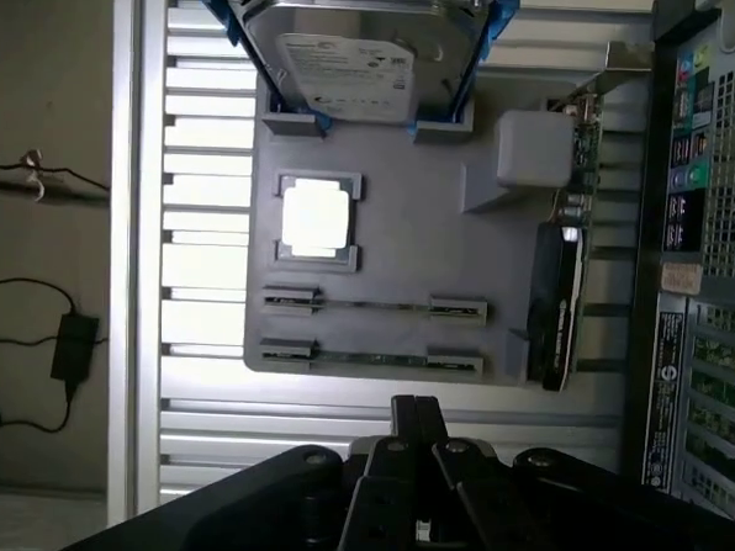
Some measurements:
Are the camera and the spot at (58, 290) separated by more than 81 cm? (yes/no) Yes
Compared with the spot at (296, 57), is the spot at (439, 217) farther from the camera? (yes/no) Yes
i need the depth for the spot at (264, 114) The camera sees the spot at (264, 114) at a depth of 28.7 cm.
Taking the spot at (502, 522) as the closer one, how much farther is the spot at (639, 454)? The difference in camera distance, the spot at (639, 454) minus the spot at (502, 522), is 24.1 cm.
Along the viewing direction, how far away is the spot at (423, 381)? The distance from the camera to the spot at (423, 381) is 33.3 cm.
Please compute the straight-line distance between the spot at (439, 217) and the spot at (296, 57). Going straight from the spot at (439, 217) to the spot at (296, 57) covers 14.2 cm.
